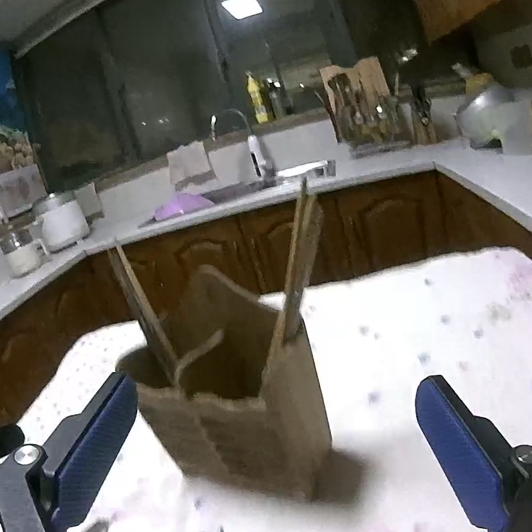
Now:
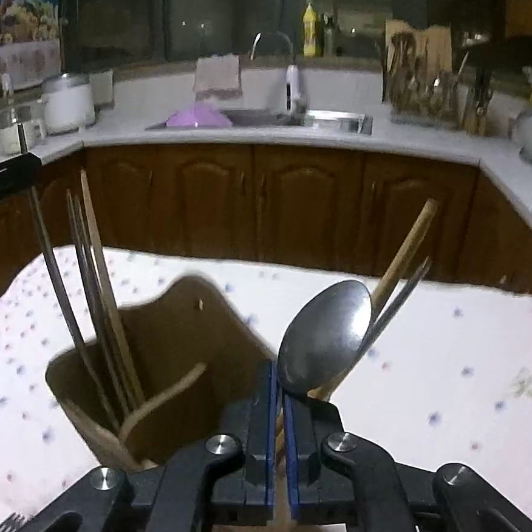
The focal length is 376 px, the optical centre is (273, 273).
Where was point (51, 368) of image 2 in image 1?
[120, 363]
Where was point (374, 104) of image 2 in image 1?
[332, 148]
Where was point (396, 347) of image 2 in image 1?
[381, 319]
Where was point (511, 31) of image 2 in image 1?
[431, 37]
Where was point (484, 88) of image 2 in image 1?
[422, 99]
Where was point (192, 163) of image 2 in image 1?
[187, 246]
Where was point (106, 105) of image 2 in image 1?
[96, 216]
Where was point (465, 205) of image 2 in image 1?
[436, 208]
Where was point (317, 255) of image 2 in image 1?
hidden
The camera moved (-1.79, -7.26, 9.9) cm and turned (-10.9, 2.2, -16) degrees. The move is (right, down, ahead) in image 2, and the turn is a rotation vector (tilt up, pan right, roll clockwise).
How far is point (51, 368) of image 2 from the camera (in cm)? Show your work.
Match in image 1: (120, 363)
Lens distortion: too large to triangulate
Depth ≈ 18.3 cm
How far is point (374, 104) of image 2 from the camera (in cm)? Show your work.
Match in image 1: (332, 148)
Lens distortion: too large to triangulate
Depth ≈ 142.7 cm
